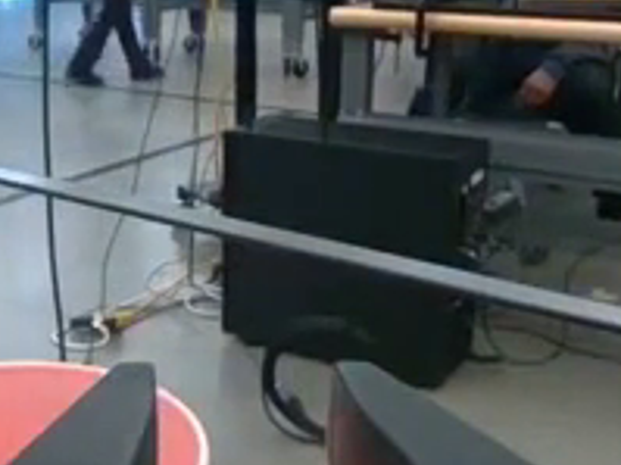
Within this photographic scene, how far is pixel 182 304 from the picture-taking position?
9.123 feet

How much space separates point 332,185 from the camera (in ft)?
8.006

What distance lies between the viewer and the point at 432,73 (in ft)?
9.406

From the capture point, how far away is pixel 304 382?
92.73 inches

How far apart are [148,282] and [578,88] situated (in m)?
1.281

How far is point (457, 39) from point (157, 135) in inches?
58.49

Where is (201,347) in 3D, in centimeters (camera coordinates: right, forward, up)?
(-28.2, 253.6, -29.1)

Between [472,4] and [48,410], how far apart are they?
2581 mm

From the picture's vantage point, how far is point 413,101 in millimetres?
2923

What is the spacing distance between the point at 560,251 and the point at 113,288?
1.346 metres

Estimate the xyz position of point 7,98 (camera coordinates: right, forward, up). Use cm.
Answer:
(-142.3, 458.6, 63.0)

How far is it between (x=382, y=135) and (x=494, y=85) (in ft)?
1.569

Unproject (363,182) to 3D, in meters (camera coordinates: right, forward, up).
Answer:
(0.114, 2.406, 0.117)

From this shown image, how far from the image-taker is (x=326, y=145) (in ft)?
7.970

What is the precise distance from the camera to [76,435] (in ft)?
0.272

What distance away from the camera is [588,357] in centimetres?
255.7

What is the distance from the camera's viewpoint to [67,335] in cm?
252.9
